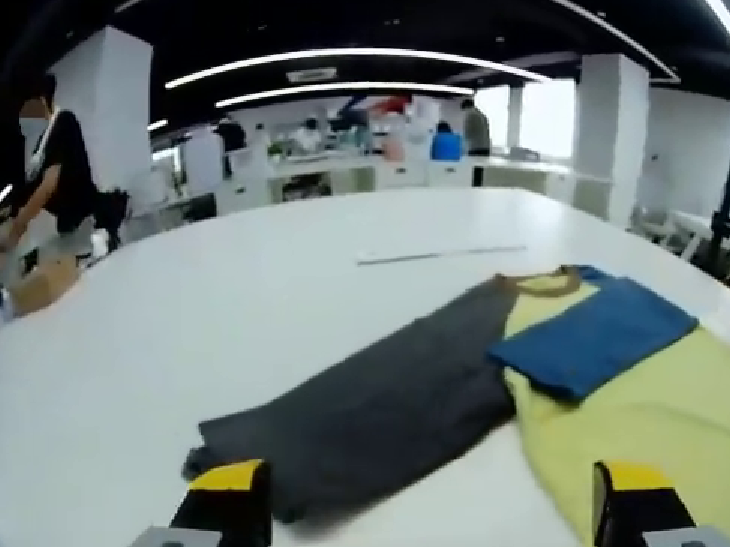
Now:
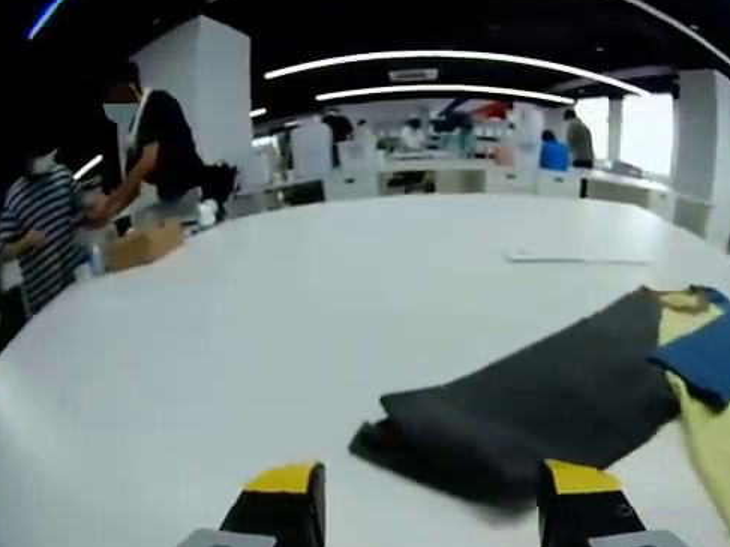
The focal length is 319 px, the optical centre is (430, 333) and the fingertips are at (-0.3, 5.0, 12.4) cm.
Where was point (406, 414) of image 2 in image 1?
[223, 438]
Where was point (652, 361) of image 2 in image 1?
[491, 359]
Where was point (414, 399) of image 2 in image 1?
[231, 423]
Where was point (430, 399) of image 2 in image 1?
[247, 421]
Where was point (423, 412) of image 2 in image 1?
[239, 435]
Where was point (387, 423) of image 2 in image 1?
[205, 449]
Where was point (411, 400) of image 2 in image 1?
[228, 424]
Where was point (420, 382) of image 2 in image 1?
[244, 405]
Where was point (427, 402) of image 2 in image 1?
[244, 424]
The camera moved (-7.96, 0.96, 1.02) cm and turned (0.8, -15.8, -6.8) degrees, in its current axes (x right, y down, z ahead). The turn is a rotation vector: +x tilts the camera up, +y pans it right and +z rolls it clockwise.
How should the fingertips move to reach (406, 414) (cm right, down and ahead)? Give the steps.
In image 1: (223, 438)
Lens distortion: too large to triangulate
Depth by eye ~ 20.1 cm
Right of the camera = (x - centre x) * depth / focal length = (406 - 430) * 20.1 / 319 = -1.5 cm
Down from the camera = (y - centre y) * depth / focal length = (414 - 333) * 20.1 / 319 = 5.1 cm
Offset = (right, down, depth) - fingertips = (-1.5, 5.1, 20.1) - (-0.3, 5.0, 12.4) = (-1.2, 0.1, 7.7) cm
Between the fingers? no
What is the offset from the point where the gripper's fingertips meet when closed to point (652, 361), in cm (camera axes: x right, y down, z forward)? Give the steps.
In image 1: (491, 359)
Lens distortion: too large to triangulate
Depth by eye ~ 23.5 cm
Right of the camera ~ 20.0 cm
Down from the camera ~ 2.6 cm
Offset = (right, down, depth) - fingertips = (20.0, 2.6, 23.5) - (-0.3, 5.0, 12.4) = (20.3, -2.4, 11.1) cm
Between the fingers? no
